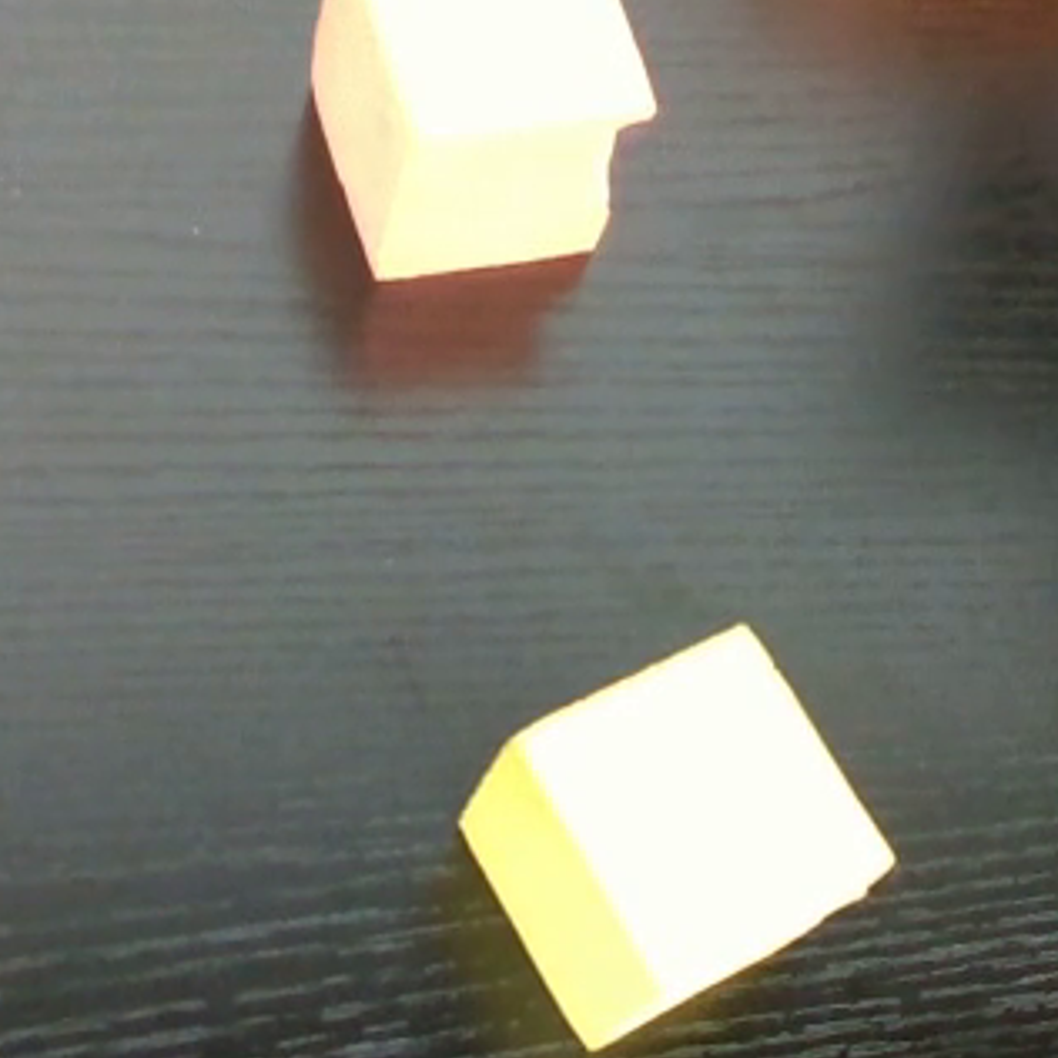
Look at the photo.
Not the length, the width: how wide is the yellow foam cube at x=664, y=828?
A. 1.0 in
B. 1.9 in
B. 1.9 in
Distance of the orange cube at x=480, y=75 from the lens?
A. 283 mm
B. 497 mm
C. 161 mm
A. 283 mm
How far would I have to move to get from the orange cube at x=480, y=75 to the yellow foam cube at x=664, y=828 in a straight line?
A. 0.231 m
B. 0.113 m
B. 0.113 m
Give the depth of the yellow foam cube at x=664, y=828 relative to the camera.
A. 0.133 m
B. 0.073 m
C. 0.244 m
C. 0.244 m
